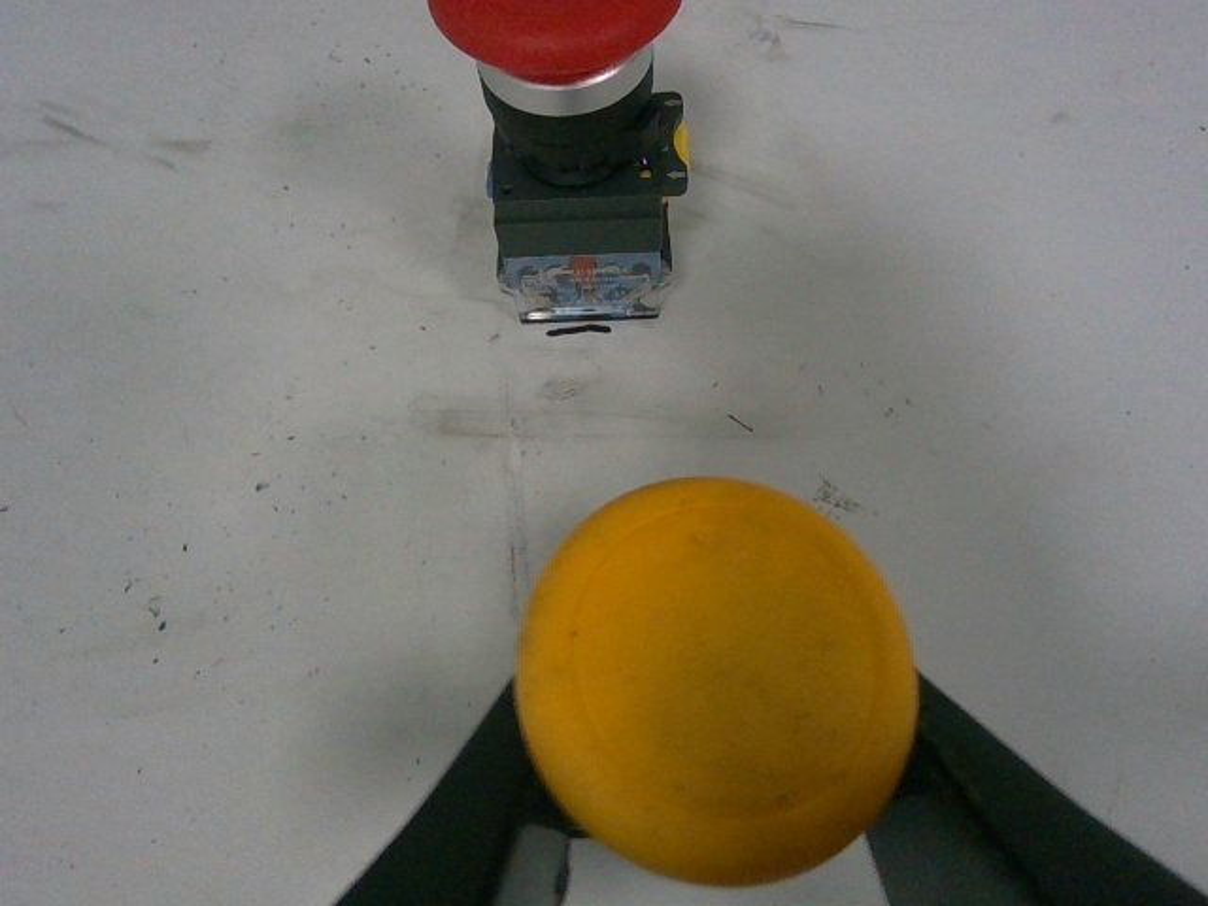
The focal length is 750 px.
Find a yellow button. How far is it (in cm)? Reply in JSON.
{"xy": [720, 680], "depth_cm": 6.7}
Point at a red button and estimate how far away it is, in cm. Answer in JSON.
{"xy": [552, 42], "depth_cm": 10.6}
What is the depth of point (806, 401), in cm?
16.3
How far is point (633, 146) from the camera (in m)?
0.131
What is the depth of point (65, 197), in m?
0.194
